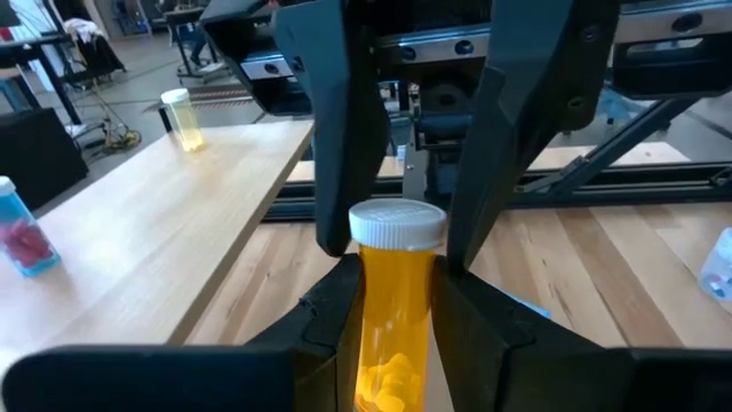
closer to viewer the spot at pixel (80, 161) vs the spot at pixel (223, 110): the spot at pixel (80, 161)
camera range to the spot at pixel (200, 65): 494.4 centimeters
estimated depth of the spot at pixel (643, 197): 46.6 centimeters
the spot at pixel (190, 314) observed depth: 20.0 centimeters
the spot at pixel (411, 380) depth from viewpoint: 9.8 centimeters
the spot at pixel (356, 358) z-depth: 8.3 centimeters
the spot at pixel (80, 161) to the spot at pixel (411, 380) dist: 370.7 centimeters
